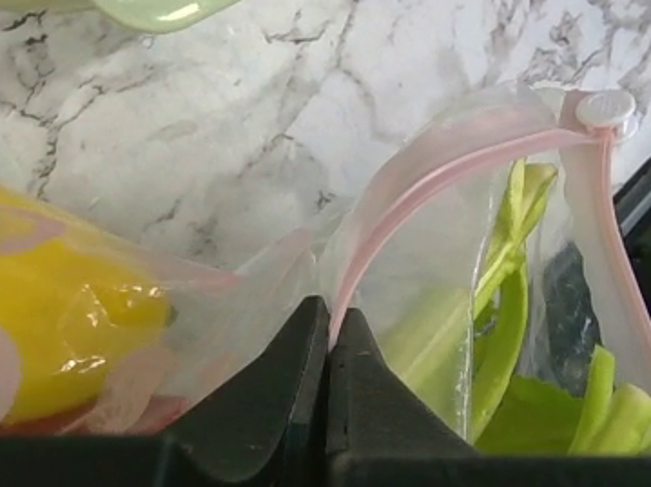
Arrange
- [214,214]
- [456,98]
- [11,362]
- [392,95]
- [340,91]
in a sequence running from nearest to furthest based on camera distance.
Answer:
[11,362]
[214,214]
[340,91]
[392,95]
[456,98]

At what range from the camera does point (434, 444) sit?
0.077 metres

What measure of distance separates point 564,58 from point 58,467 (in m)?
0.425

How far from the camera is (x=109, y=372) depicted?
0.190m

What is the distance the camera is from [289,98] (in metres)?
0.286

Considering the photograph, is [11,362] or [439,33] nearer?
[11,362]

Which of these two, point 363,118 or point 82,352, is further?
point 363,118

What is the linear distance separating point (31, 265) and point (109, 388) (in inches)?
1.52

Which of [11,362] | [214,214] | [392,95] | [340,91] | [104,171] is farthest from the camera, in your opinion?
[392,95]

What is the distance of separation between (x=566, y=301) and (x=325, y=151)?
222 millimetres

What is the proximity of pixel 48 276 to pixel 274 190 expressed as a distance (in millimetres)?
122

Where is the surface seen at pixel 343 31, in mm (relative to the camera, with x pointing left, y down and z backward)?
(-8, -90, -299)

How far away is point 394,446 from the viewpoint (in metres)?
0.076

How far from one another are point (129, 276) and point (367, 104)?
156 mm

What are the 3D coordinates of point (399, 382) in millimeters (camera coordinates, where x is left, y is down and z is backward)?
(-10, 19, -99)

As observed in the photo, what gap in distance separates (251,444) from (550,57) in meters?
0.377

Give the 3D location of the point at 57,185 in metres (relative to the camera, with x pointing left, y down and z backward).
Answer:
(0.086, -0.019, -0.231)

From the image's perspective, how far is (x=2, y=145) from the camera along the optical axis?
0.219 metres

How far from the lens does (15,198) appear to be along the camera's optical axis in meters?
0.186

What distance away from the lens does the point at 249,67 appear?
0.891 feet

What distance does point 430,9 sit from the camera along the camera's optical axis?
33.2cm

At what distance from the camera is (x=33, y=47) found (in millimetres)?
220

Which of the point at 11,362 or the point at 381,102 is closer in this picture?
the point at 11,362
